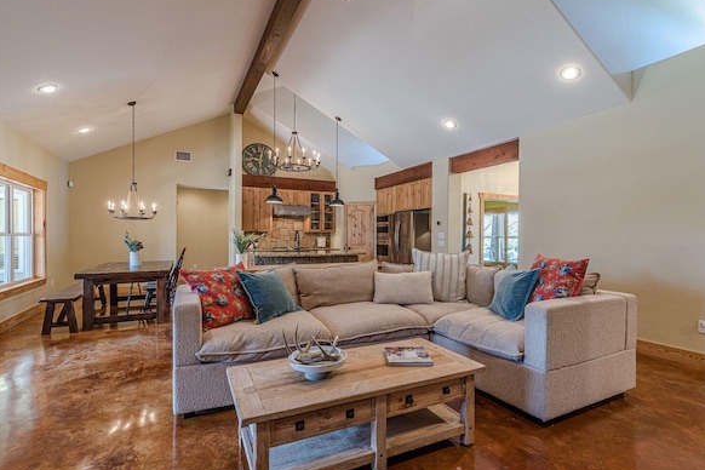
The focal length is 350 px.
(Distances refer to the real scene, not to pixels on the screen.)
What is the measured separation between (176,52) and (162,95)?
144 cm

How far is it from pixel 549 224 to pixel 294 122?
18.5 feet

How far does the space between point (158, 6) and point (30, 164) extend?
3.49 metres

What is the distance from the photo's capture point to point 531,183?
4347 mm

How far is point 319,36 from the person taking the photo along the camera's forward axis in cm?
431

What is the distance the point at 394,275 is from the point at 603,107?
2785 millimetres

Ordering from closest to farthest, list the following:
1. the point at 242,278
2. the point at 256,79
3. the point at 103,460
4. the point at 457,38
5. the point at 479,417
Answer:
the point at 103,460 → the point at 479,417 → the point at 242,278 → the point at 457,38 → the point at 256,79

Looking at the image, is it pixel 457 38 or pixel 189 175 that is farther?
pixel 189 175

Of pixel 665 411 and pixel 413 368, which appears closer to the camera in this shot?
pixel 413 368

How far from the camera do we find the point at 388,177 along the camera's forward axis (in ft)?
23.8

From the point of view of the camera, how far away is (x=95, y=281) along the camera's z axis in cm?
437

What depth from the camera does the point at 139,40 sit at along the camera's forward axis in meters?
3.44

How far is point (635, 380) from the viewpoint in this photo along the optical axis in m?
2.51

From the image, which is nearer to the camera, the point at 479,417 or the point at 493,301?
the point at 479,417

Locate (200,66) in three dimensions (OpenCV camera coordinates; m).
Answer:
(-1.98, -2.20, 4.67)

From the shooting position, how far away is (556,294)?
2.48 metres

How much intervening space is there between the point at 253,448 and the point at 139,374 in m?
1.92

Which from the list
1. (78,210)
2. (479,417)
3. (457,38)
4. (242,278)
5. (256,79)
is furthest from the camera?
(78,210)

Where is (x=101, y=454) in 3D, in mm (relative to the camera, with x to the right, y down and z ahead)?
(-1318, 1156, 1855)

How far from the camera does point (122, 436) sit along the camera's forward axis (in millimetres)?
2022

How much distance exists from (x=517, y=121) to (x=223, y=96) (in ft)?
16.6

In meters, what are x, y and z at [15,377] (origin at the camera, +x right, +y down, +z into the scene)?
(-2.72, 1.15, 2.88)

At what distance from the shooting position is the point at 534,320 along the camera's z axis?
2.13 m
